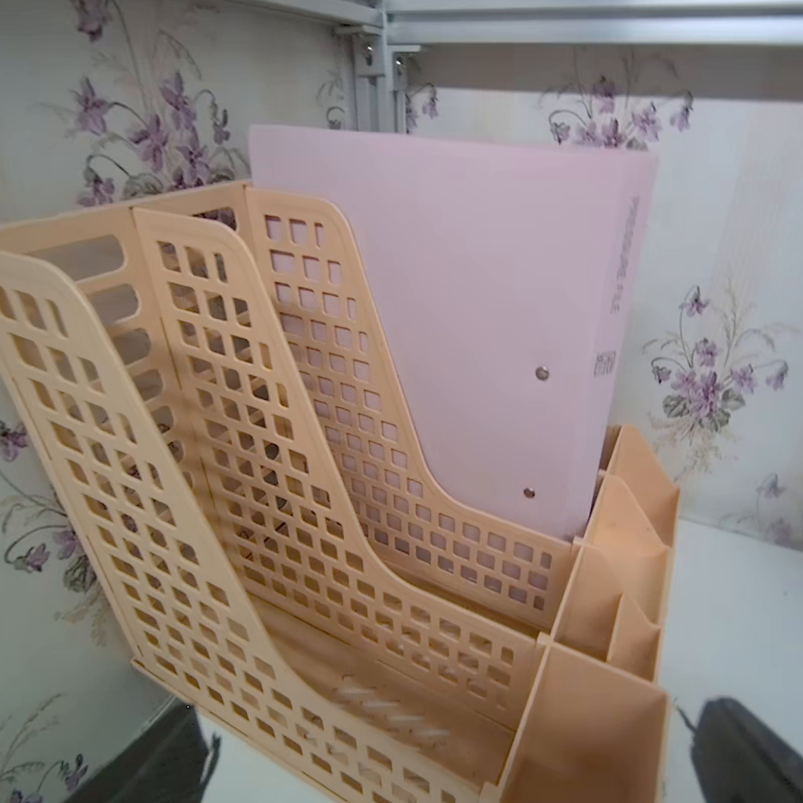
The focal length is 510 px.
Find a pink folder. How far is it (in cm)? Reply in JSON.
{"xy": [498, 237], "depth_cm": 26.4}
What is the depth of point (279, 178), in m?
0.312
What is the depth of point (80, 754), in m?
0.334
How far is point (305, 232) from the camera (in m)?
0.319
